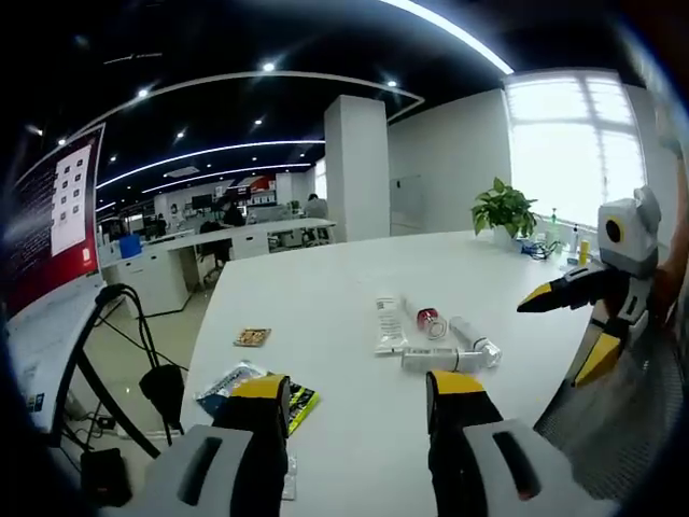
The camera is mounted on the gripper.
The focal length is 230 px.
Which is further off, the spot at <295, 340> or the spot at <360, 228>? Return JSON. Answer: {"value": "spot at <360, 228>"}
Estimate the distance from the camera to the spot at <250, 117>. Measure in feet. Return JSON. Answer: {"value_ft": 9.7}
Check whether the spot at <407, 155> lies at a greater depth than the spot at <291, 157>. Return JSON. Answer: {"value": false}
Compute the depth of the spot at <438, 137> in camera coordinates. Measure in feet. Return JSON. Answer: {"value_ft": 9.0}
